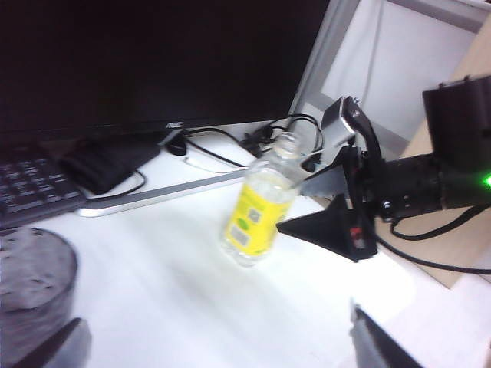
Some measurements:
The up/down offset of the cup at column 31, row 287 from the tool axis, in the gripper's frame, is 5.4 in down.
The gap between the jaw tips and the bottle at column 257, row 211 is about 10.7 in.
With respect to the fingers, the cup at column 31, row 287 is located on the left.
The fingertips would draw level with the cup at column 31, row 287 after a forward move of 5.8 in.
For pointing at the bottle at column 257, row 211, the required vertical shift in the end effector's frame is down.
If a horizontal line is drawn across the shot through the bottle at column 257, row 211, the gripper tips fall below it.
